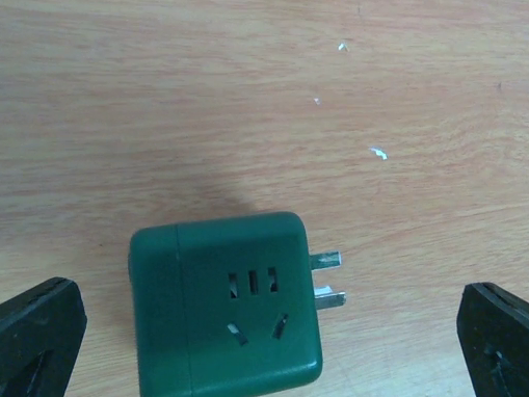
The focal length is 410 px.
Prompt: What left-right and up-down translation of the end effector aligns it with the dark green plug cube near <226, 312>, leaving depth alone, in cm?
Response: 1.4 left, then 2.5 down

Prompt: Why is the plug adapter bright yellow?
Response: The plug adapter isn't yellow, it's dark green.

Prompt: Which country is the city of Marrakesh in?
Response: Morocco

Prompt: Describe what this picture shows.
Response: A dark green plug adapter with metal prongs sits on a wood-grain surface between two black gripper tips.

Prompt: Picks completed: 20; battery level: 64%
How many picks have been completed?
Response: 20 picks

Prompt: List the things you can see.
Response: Green plug adapter, wooden surface, black gripper tips

